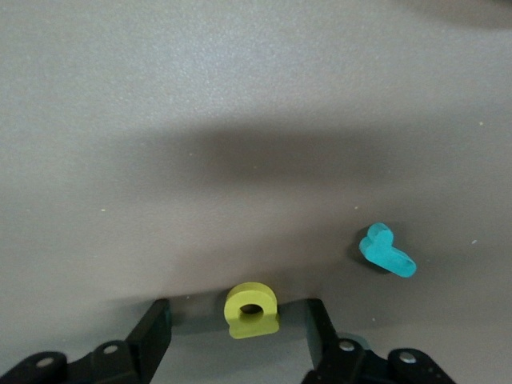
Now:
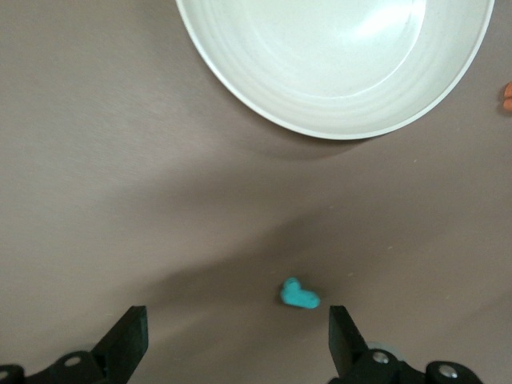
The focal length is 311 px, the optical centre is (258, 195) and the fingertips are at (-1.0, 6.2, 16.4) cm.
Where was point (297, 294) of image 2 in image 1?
[385, 250]
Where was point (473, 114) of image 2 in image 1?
out of view
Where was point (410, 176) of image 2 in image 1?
out of view
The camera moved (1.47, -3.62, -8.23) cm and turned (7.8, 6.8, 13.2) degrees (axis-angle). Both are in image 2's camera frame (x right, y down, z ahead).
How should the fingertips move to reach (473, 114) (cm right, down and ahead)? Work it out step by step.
Match in image 1: out of view, so can't triangulate
Depth by eye ~ 23.6 cm
Right of the camera ~ 16.5 cm
Down from the camera ~ -6.2 cm
From the fingertips = (right, down, depth) - fingertips = (16.5, -6.2, 23.6) - (-1.0, 6.2, 16.4) = (17.5, -12.4, 7.2) cm
Between the fingers? no
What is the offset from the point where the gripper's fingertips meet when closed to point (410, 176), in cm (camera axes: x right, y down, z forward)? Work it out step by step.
Match in image 1: out of view, so can't triangulate
Depth by eye ~ 23.2 cm
Right of the camera ~ 11.5 cm
Down from the camera ~ -1.4 cm
From the fingertips = (right, down, depth) - fingertips = (11.5, -1.4, 23.2) - (-1.0, 6.2, 16.4) = (12.5, -7.6, 6.8) cm
Between the fingers? no
